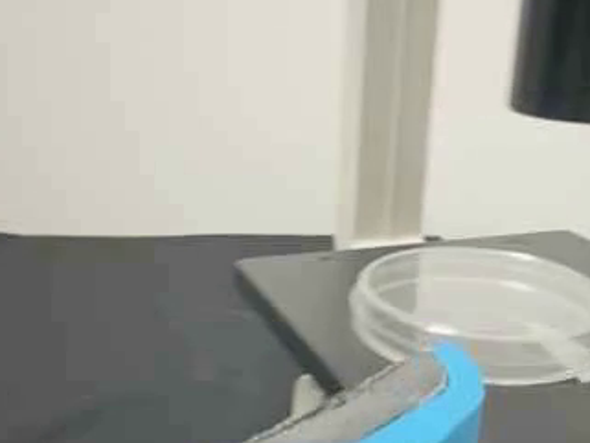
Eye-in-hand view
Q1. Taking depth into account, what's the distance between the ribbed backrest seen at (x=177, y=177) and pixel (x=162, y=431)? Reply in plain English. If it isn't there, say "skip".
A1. skip

Q2. in the picture how much farther away pixel (x=429, y=19) is than the petri dish seen at (x=484, y=307)
Reply in plain English. If it isn't there, say "skip".
A2. The depth of pixel (x=429, y=19) exceeds that of the petri dish seen at (x=484, y=307) by 10 cm.

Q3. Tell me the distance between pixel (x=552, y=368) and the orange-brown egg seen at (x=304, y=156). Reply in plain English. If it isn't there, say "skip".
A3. skip

